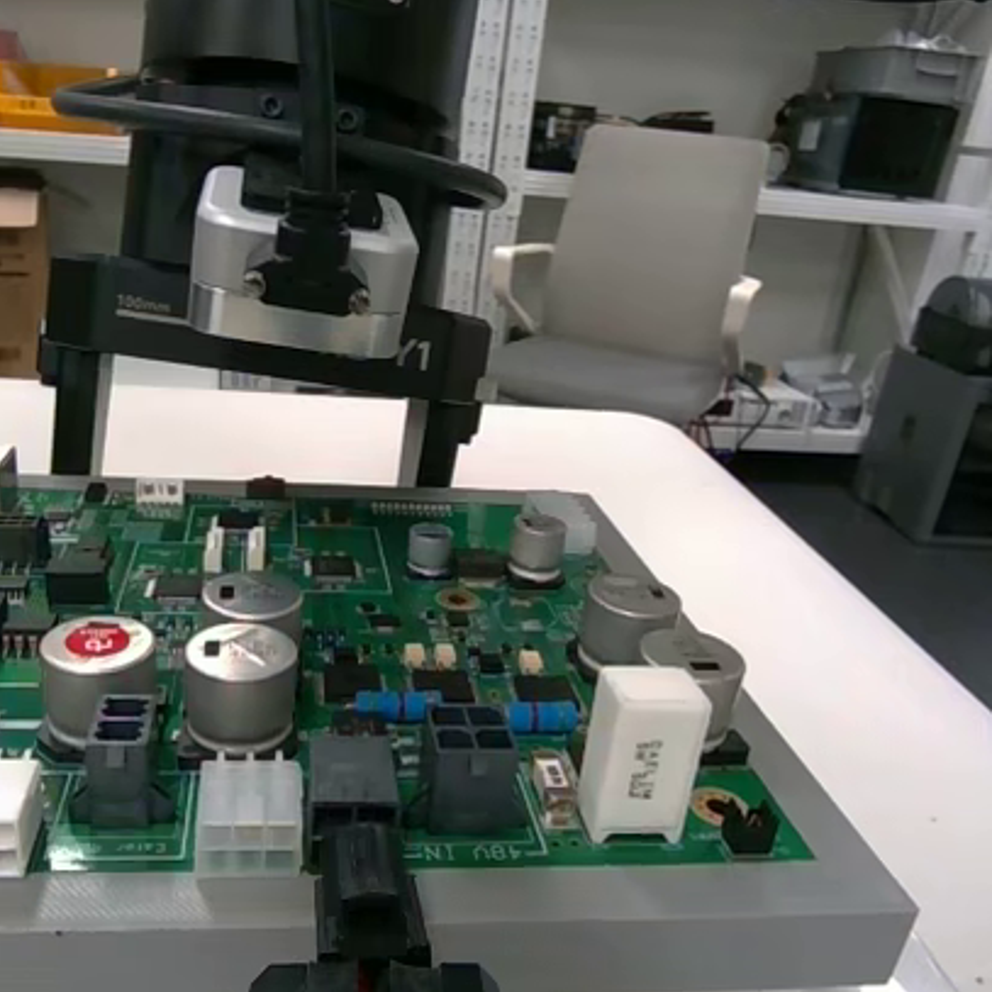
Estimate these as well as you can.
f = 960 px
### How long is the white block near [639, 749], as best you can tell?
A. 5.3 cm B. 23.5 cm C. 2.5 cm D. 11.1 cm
C.

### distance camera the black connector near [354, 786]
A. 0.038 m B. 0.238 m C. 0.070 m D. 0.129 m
D.

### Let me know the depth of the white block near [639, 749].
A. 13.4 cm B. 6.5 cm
A.

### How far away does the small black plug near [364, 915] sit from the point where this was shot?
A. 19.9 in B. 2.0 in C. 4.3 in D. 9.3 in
C.

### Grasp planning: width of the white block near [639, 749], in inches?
0.6 in

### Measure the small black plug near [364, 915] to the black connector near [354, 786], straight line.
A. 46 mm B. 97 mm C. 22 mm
C.

